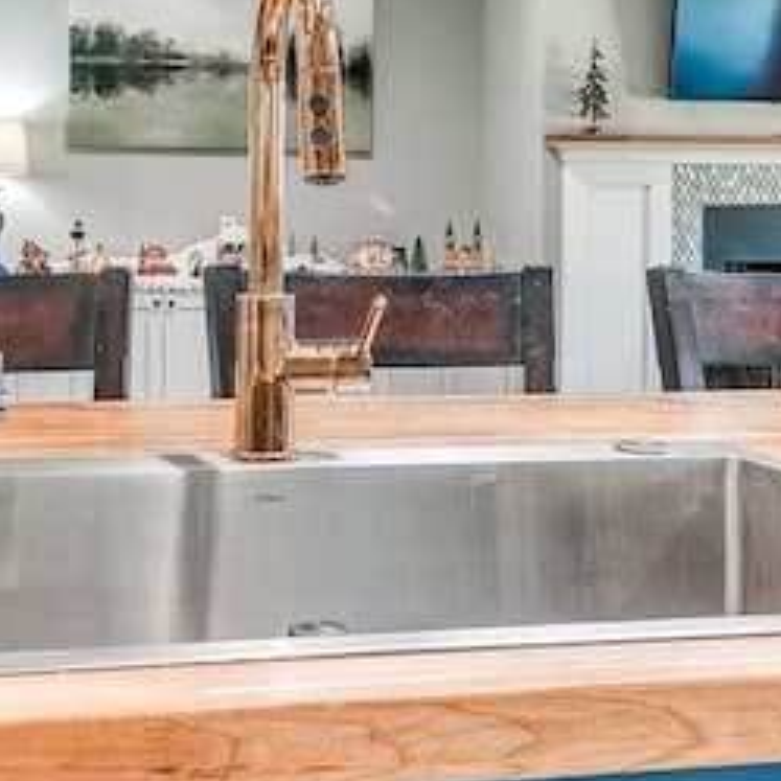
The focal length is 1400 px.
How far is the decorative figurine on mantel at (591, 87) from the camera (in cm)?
539.5
